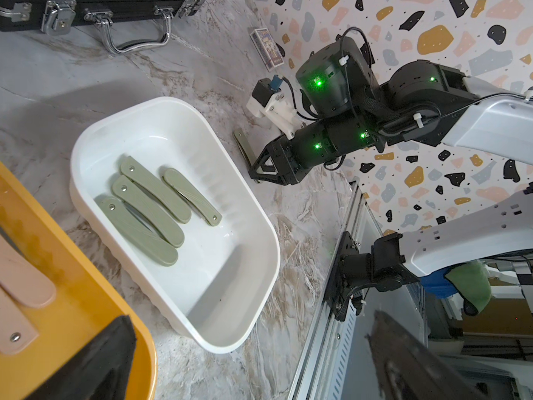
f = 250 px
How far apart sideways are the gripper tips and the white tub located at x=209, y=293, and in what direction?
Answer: Left by 5.3 cm
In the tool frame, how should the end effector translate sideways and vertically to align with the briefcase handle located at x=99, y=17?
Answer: Left by 17.1 cm; up by 11.3 cm
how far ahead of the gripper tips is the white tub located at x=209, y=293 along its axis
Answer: 16.2 cm
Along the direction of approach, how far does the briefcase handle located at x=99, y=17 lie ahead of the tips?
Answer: 26.9 cm
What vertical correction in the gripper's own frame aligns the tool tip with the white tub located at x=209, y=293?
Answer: Down by 17.0 cm
